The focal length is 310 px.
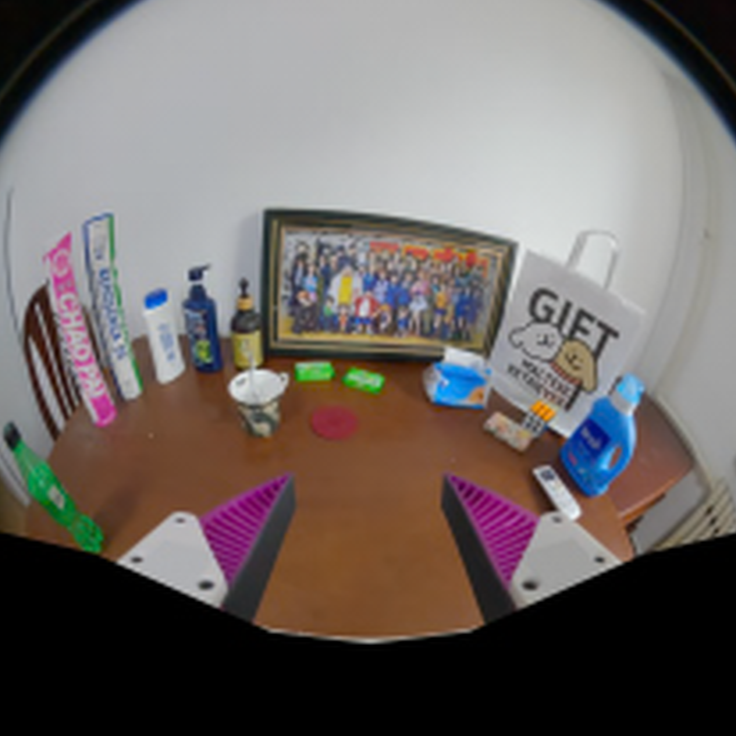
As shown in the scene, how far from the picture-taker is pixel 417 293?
73.5 cm

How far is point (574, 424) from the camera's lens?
58.9 cm

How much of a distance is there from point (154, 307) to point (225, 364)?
0.771 feet

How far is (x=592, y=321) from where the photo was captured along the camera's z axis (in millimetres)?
506

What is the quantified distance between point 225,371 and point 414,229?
0.544m

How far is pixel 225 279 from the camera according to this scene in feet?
2.350

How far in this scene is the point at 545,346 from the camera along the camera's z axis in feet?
1.993

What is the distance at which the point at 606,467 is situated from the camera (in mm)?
460

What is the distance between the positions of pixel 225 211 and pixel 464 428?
2.424 ft

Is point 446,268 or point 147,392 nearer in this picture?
point 147,392

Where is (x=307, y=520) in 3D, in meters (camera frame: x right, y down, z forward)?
(-0.090, 0.228, 0.419)

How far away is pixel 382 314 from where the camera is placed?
0.747 meters

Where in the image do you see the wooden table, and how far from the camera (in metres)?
[382, 492], 0.481 metres

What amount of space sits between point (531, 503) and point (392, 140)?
81.3 cm

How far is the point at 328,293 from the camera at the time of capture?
0.708 meters

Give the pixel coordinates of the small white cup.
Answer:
[261,400]

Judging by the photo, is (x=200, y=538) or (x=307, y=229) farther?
(x=307, y=229)

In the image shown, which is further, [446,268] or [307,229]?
[446,268]

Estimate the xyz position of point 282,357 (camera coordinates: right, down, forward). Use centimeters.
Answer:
(-21.2, -2.6, 75.6)
